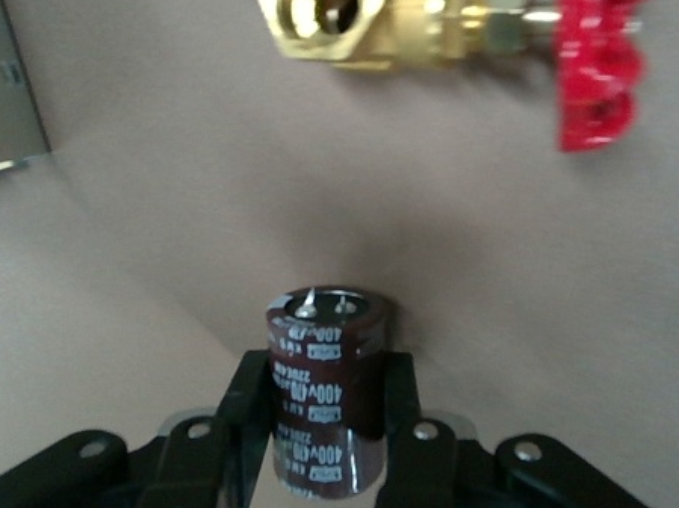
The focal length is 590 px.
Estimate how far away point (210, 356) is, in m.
0.180
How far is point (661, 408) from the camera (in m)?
0.153
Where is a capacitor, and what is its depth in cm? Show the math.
Pixel: (325, 330)
Edges: (326, 286), (326, 498)
Size in the image = 498 - 286 = 212 px
Actual size ≈ 5.2 cm
Distance from the camera = focal length × actual size / size in the image = 590 × 5.2 / 212 = 14.5 cm
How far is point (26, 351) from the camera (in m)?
0.196
